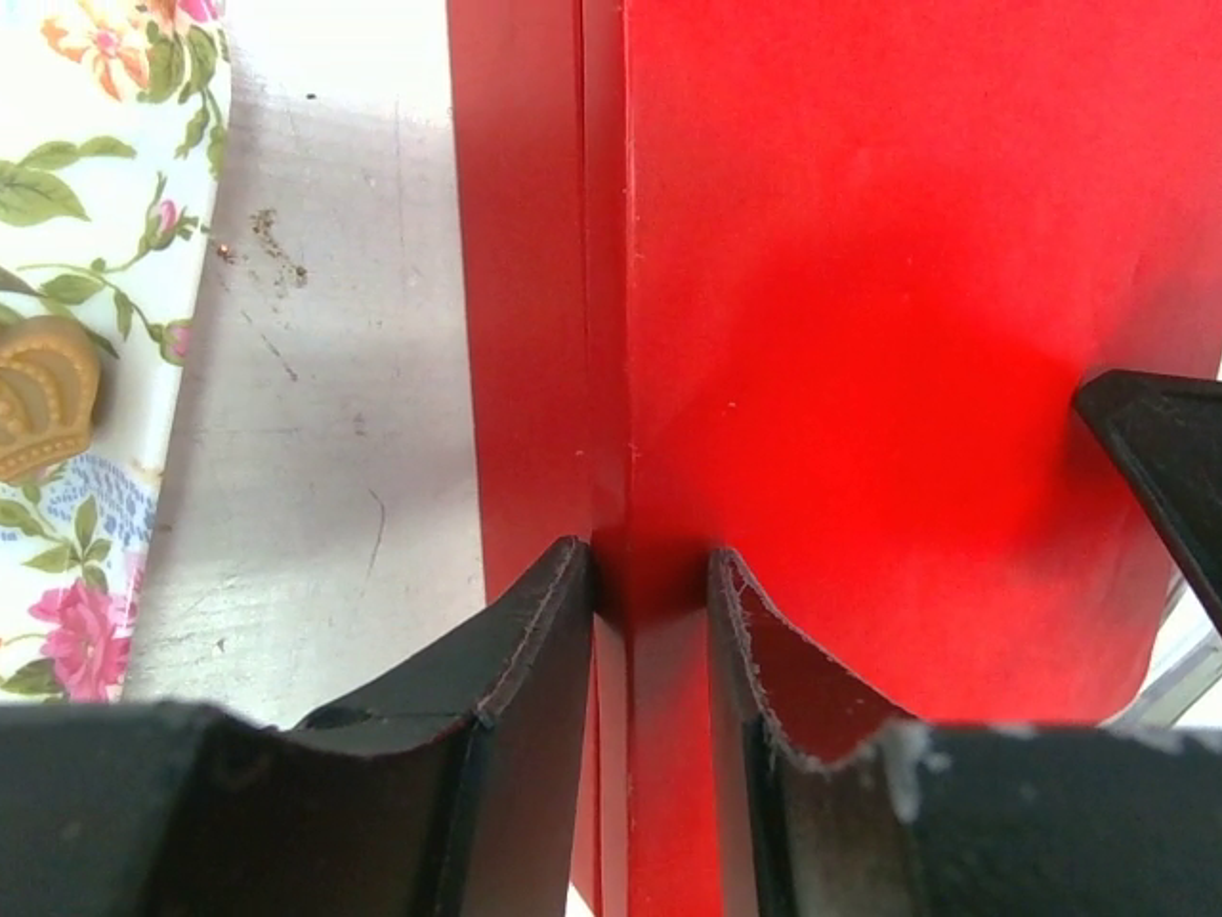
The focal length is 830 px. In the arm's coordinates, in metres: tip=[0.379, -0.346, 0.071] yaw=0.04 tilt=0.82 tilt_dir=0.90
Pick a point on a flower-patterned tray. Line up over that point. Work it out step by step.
Flower-patterned tray: at (48, 100)
Spot straight below the gripper: (648, 562)
Error right in the picture: about -0.077 m
Error up in the picture: about 0.077 m
Picture right, in the arm's axes = (cos(yaw), sin(yaw)) = (cos(0.04), sin(0.04)) = (0.999, 0.040)
Picture up, in the arm's axes = (-sin(yaw), cos(yaw)) = (-0.040, 0.999)
Move = error right * picture right + error up * picture up = -0.077 * (0.999, 0.040) + 0.077 * (-0.040, 0.999) = (-0.080, 0.074) m
Goal = tip + move = (0.379, -0.346) + (-0.080, 0.074) = (0.299, -0.272) m
Distance to move = sqrt((-0.080)^2 + 0.074^2) = 0.109 m
Lined up to begin with (within 0.02 m)? 0.109 >= 0.02, so no
